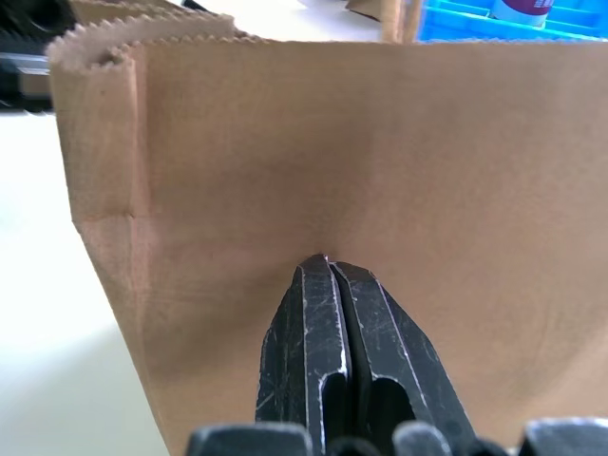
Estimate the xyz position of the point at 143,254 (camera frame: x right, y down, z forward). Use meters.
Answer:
(-0.036, 0.006, 0.087)

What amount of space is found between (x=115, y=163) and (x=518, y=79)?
0.296 ft

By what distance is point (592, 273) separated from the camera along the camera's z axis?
11.3cm

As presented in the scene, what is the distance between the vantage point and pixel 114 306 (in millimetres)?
90

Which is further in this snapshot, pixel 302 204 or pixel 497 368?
pixel 497 368

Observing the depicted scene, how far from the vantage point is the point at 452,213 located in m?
0.10

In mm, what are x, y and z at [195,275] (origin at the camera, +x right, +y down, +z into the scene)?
(-26, 12, 93)

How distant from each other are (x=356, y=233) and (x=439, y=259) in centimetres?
2.7

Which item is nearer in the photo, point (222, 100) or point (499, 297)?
point (222, 100)

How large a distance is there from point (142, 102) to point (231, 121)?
0.69 inches

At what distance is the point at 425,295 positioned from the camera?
0.11 m

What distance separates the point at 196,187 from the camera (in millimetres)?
83

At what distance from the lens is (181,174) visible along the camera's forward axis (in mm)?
81

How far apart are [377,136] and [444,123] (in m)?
0.02

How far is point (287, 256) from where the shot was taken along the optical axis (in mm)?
97

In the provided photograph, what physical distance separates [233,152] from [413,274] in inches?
2.43

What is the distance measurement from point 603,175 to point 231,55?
98mm

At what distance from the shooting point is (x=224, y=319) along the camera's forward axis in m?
0.10

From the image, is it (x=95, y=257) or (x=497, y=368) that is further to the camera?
(x=497, y=368)

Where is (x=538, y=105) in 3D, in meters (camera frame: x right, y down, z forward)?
(0.058, -0.029, 0.089)

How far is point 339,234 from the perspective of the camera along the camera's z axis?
0.10m
